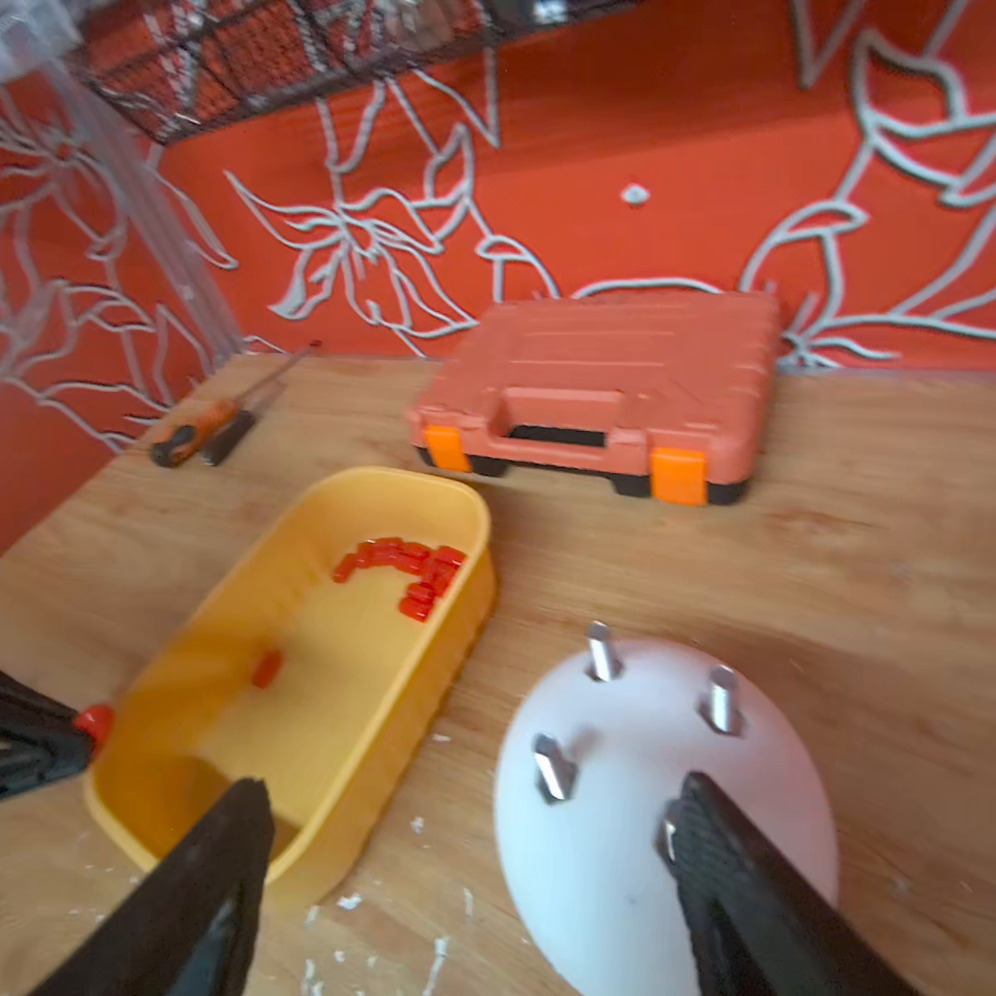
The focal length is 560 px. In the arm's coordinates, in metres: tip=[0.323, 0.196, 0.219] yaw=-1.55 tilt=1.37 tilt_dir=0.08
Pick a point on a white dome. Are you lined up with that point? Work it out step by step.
White dome: pixel (599, 830)
Spot straight below the gripper: below the picture
Gap right in the picture ≈ 0.013 m
Gap up in the picture ≈ 0.029 m
Picture right, in the arm's axes = (cos(yaw), sin(yaw)) = (cos(-1.55), sin(-1.55)) = (0.021, -1.000)
Picture up, in the arm's axes = (-sin(yaw), cos(yaw)) = (1.000, 0.021)
Move = gap right · picture right + gap up · picture up = 0.013 · (0.021, -1.000) + 0.029 · (1.000, 0.021) = (0.029, -0.012) m
Target = tip + move = (0.323, 0.196) + (0.029, -0.012) = (0.352, 0.184) m
Distance to move = √(0.029² + (-0.012)²) = 0.031 m
Lined up (within 0.02 m)? 0.031 ≥ 0.02, so no
